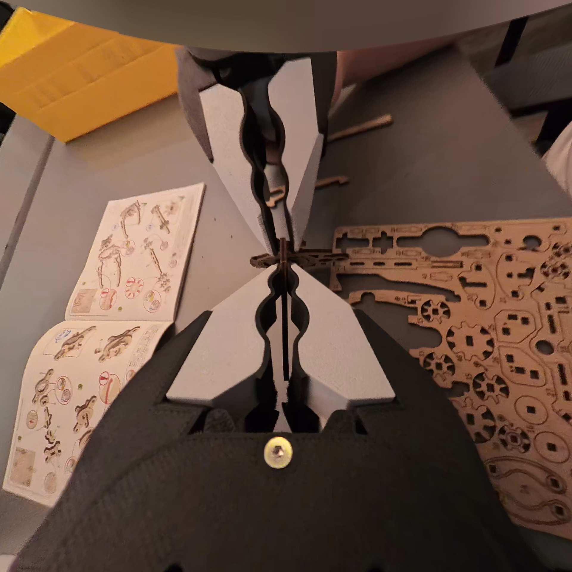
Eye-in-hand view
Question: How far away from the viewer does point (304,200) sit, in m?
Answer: 0.137 m

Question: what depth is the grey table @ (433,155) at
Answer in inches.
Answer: 7.7 in

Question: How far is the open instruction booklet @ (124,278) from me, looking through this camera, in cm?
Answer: 24.9 cm

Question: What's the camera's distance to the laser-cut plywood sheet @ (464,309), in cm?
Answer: 14.9 cm

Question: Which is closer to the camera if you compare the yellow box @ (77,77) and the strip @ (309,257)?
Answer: the strip

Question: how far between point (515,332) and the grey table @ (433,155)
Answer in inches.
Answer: 5.7 in

